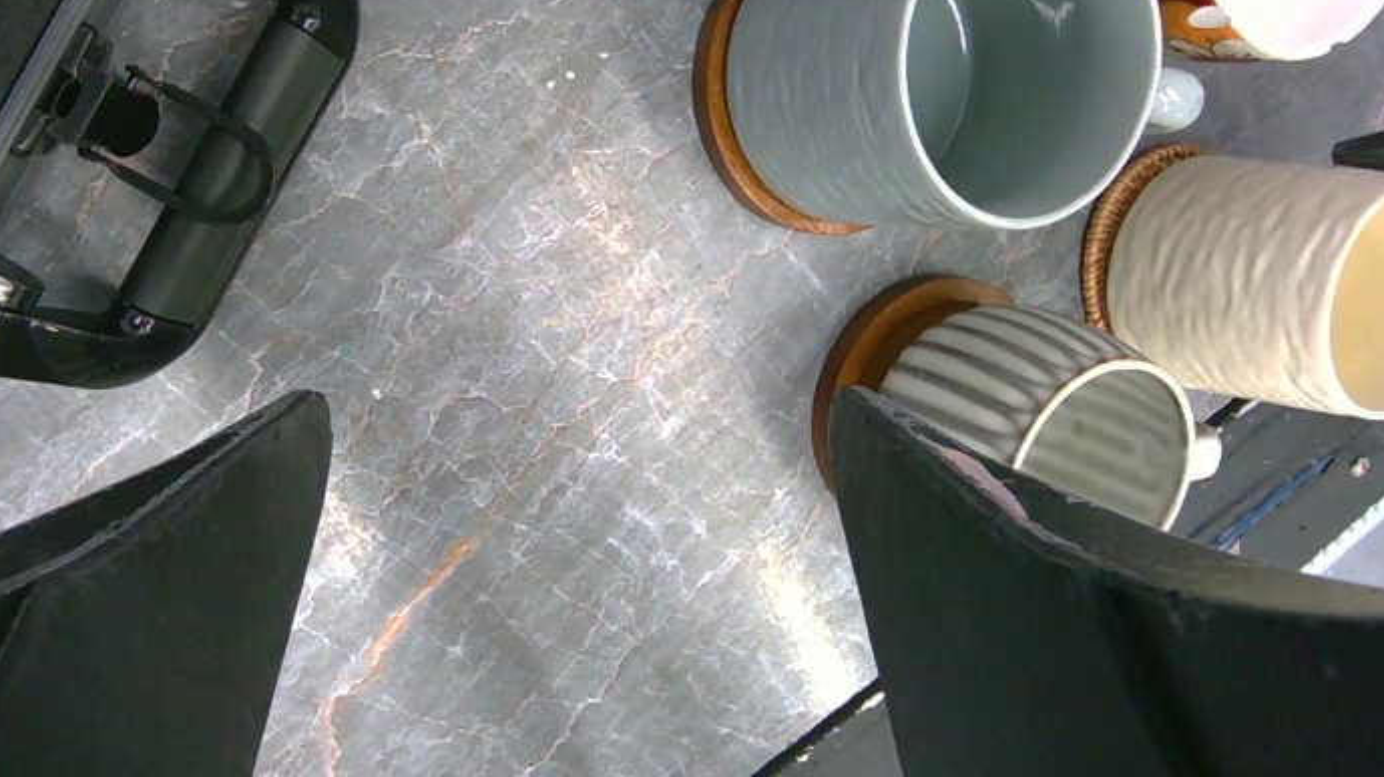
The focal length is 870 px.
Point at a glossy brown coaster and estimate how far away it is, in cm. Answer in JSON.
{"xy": [734, 169], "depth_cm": 30.1}
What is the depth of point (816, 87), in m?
0.247
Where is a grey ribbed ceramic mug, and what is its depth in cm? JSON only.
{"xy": [947, 49], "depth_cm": 31.4}
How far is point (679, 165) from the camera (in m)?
0.307
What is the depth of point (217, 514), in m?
0.102
